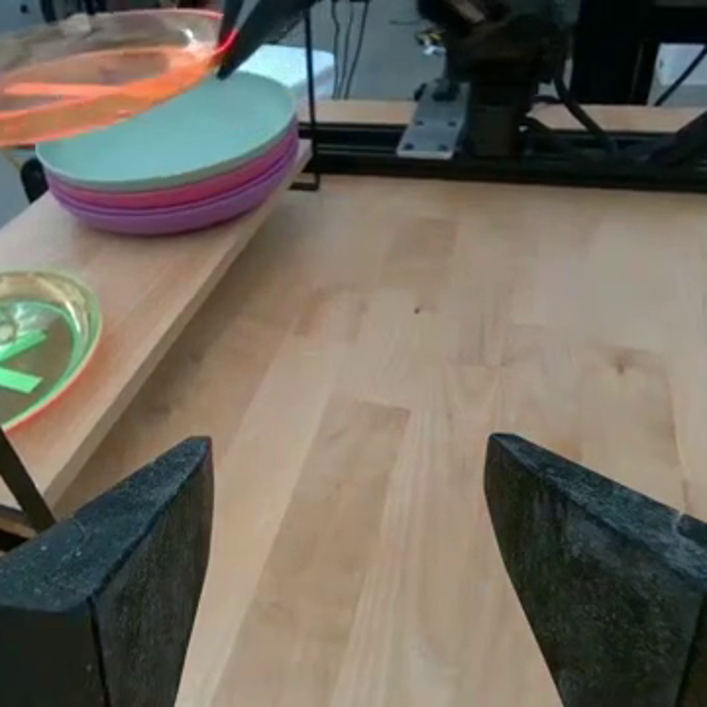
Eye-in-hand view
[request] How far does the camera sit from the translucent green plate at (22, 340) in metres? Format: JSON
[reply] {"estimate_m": 0.378}
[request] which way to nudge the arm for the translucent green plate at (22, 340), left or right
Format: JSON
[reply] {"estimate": "left"}
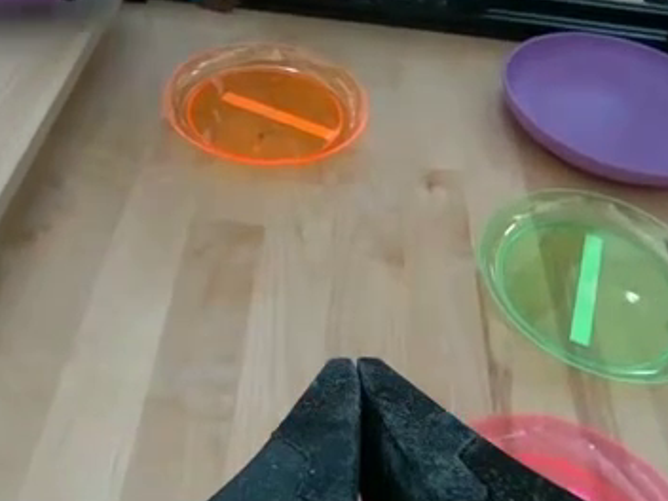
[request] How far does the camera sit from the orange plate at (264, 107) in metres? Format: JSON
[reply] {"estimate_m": 0.492}
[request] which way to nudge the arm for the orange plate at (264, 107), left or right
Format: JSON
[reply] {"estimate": "left"}
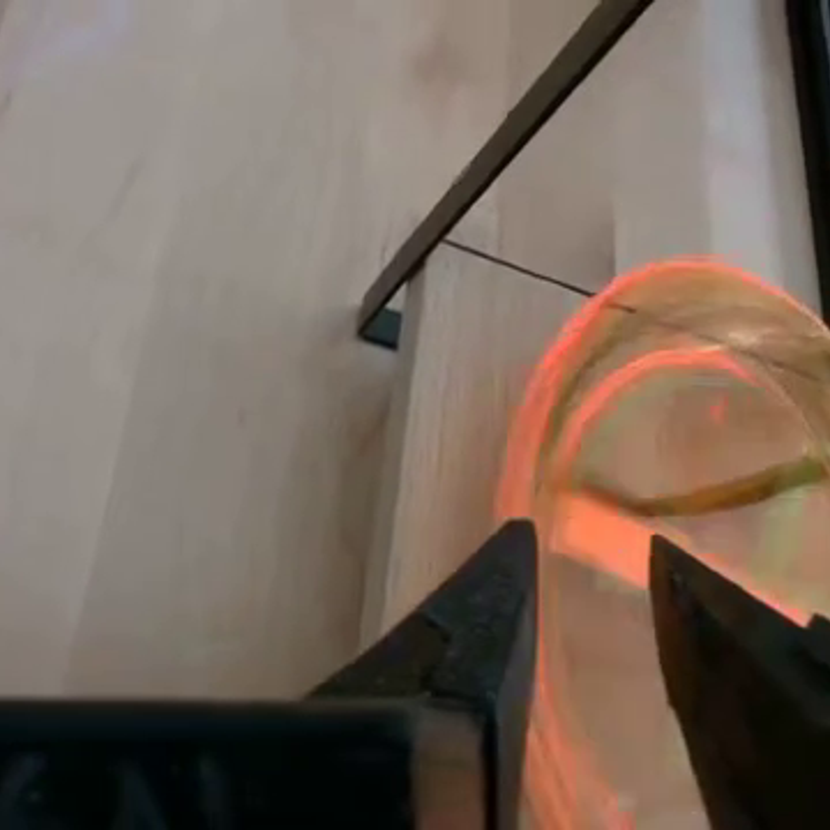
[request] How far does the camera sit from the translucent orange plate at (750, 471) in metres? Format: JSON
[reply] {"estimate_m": 0.193}
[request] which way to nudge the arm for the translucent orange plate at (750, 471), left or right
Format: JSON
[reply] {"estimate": "right"}
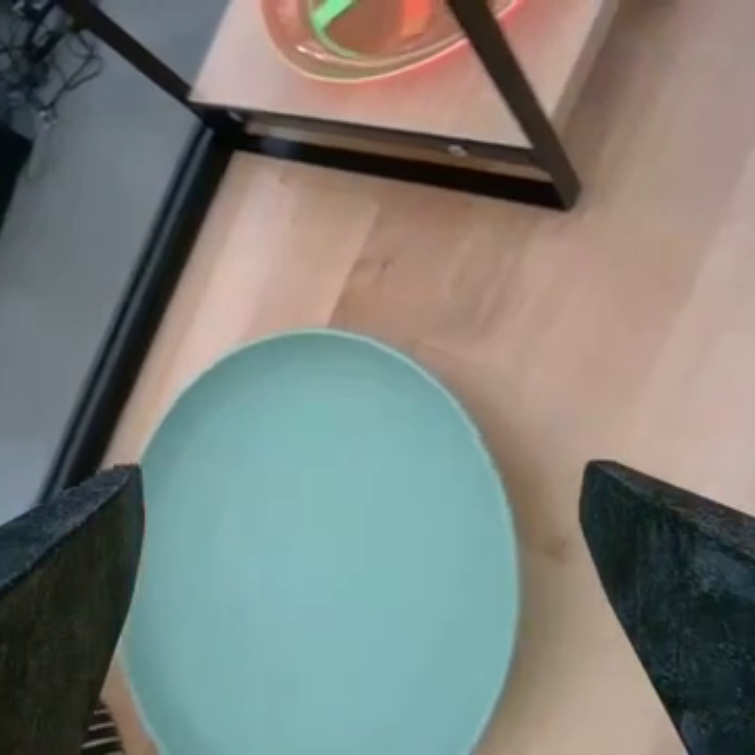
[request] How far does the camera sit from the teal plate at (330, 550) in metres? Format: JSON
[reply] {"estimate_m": 0.293}
